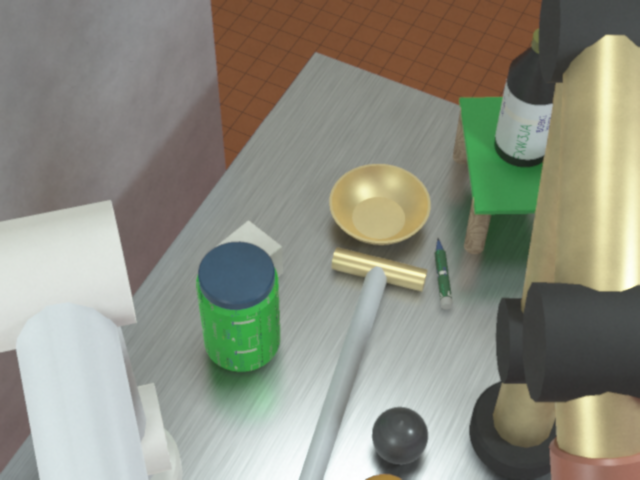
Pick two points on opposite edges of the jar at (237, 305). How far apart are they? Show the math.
Physical size ≈ 8.4 cm
Edge pixels: (199, 307), (279, 304)
Apparent size = √((279 - 199)² + (307 - 304)²) = 80 px
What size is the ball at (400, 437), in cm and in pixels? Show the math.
Physical size ≈ 5.7 cm
Edge pixels: (400, 407), (400, 463)
Apparent size = 463 - 407 = 56 px
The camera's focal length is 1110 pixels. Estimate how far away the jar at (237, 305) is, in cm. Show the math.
Distance = focal length × physical size / apparent size = 1110 × 8.4 / 80 = 116.5 cm
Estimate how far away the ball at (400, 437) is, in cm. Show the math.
Distance = focal length × physical size / apparent size = 1110 × 5.7 / 56 = 113.0 cm
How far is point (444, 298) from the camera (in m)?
1.285
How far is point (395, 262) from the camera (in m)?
1.301
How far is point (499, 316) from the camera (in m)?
1.058
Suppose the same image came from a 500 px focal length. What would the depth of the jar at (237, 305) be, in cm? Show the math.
Distance = focal length × physical size / apparent size = 500 × 8.4 / 80 = 52.5 cm
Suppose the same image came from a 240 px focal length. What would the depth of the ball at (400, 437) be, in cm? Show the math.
Distance = focal length × physical size / apparent size = 240 × 5.7 / 56 = 24.4 cm
